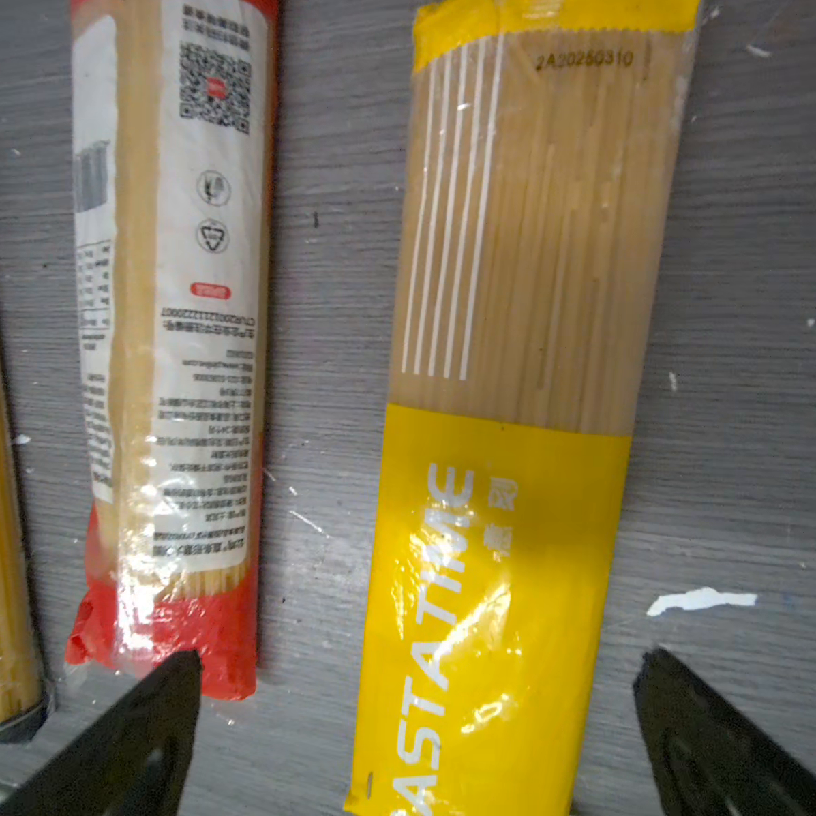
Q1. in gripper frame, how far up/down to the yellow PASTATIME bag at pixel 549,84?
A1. 107 mm up

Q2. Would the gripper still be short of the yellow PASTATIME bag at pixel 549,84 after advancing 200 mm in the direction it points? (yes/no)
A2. No

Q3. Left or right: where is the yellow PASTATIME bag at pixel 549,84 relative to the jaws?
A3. Right

